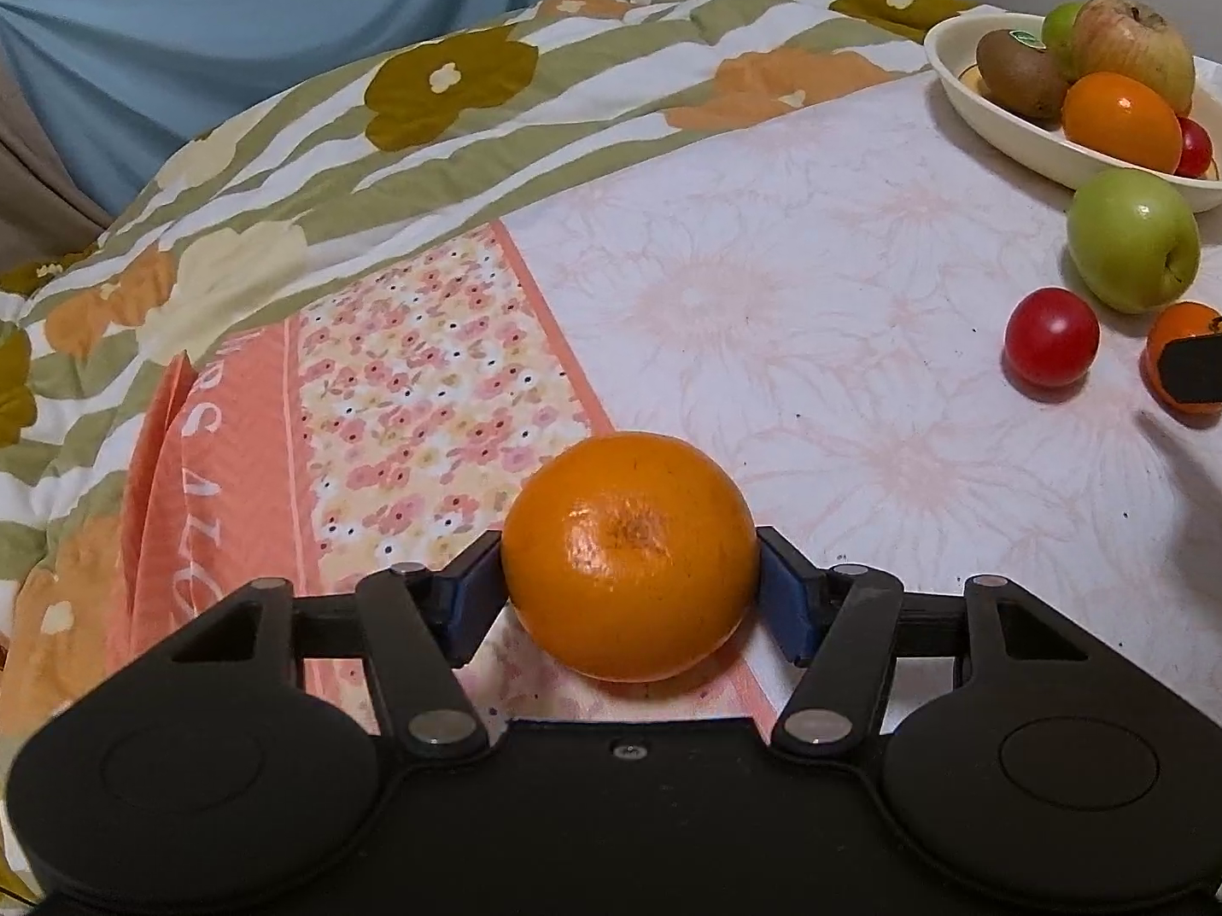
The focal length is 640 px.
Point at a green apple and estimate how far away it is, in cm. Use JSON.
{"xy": [1131, 228], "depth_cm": 15.9}
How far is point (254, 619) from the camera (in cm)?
8.5
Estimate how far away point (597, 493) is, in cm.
12.8
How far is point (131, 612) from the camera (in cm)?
14.0
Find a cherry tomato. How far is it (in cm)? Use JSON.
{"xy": [1050, 332], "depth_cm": 16.2}
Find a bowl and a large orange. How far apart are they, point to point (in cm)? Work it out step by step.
Bowl: pixel (950, 47), depth ≈ 28.4 cm
Large orange: pixel (628, 544), depth ≈ 12.1 cm
Offset in the image plane ≈ 28.9 cm
Depth offset = 28.4 − 12.1 = 16.3 cm
Straight-line distance = √(offset in the image plane² + depth offset²) = √(28.9² + 16.3²) = 33.2 cm
